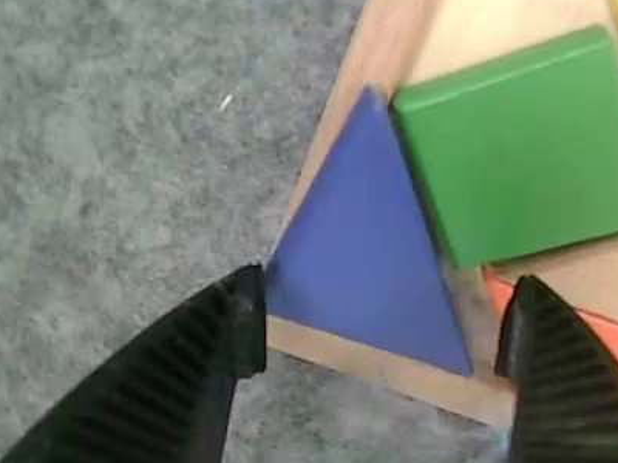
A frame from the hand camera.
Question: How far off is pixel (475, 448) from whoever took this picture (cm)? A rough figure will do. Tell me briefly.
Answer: Relative to the camera, pixel (475, 448) sits at a depth of 18 cm.

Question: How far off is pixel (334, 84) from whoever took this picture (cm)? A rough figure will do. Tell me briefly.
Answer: Relative to the camera, pixel (334, 84) sits at a depth of 12 cm.

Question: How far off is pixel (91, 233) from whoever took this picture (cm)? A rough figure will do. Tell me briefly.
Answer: Relative to the camera, pixel (91, 233) sits at a depth of 15 cm.

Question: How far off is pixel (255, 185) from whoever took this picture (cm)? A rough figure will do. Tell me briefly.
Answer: Relative to the camera, pixel (255, 185) sits at a depth of 14 cm.

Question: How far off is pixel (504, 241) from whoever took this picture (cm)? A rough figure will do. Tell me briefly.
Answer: Relative to the camera, pixel (504, 241) sits at a depth of 13 cm.

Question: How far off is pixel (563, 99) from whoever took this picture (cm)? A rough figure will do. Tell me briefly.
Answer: Relative to the camera, pixel (563, 99) sits at a depth of 11 cm.

